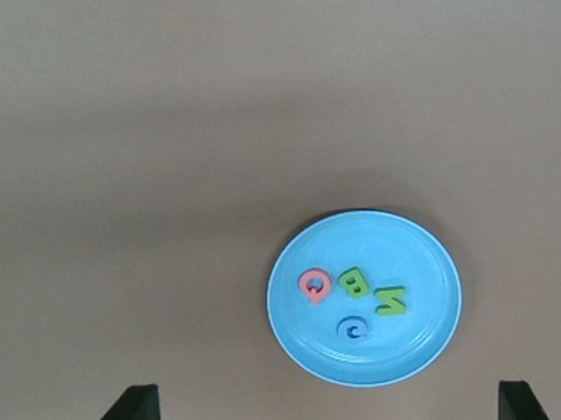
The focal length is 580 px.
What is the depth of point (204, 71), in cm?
54.3
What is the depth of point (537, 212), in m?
0.586
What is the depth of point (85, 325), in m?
0.611
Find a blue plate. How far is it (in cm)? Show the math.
Position in the image: (365, 293)
Edges: (267, 299), (460, 299)
Apparent size = 460 - 267 = 193 px
Physical size ≈ 19.7 cm
Distance from the camera = focal length · physical size / apparent size = 580 · 19.7 / 193 = 59.2 cm
